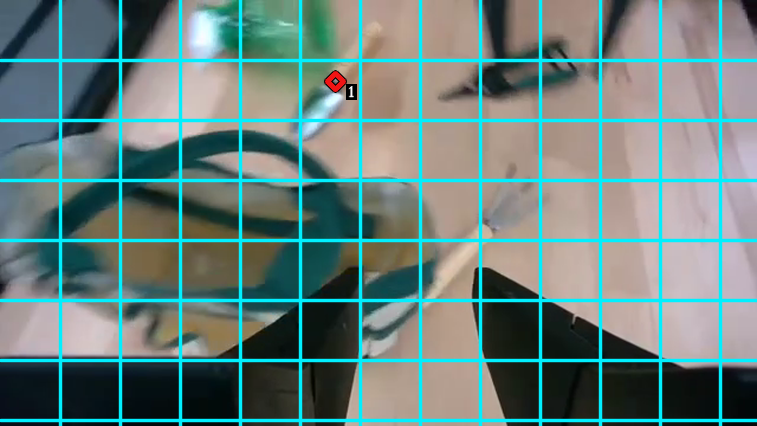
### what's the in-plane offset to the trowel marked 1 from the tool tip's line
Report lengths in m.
left: 0.061, up: 0.052

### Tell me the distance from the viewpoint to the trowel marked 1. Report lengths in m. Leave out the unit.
0.404

